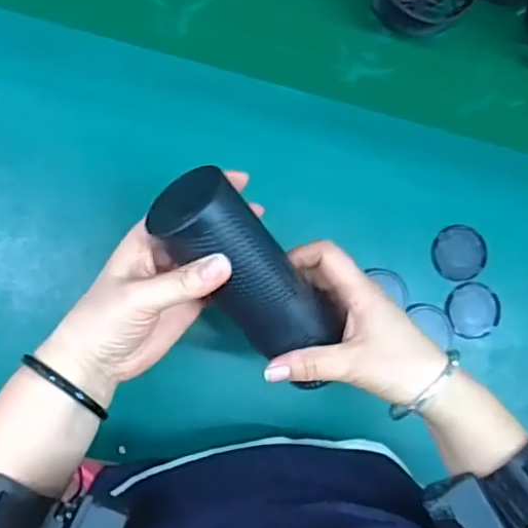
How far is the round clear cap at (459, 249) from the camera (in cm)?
54.4
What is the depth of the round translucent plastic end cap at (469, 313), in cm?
54.6
